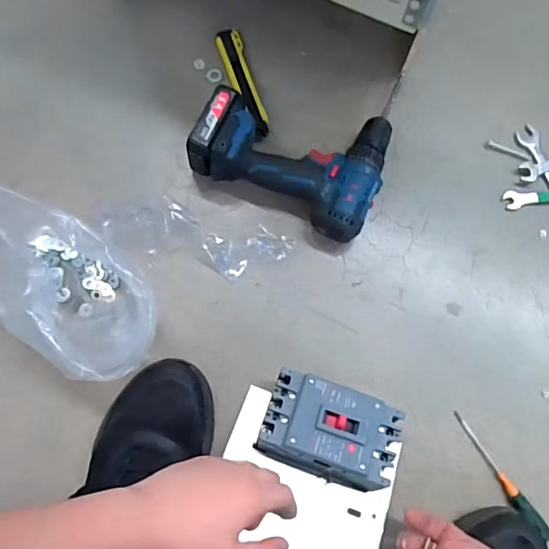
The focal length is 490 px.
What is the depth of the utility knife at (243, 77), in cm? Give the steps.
Opposite edges: (225, 29), (262, 138)
Real span across the view ≈ 14.6 cm
Span in pixels = sqrt((262 - 225)^2 + (138 - 29)^2) = 115 px
Distance = focal length * real span / span in pixels = 490 * 14.6 / 115 = 62.2 cm
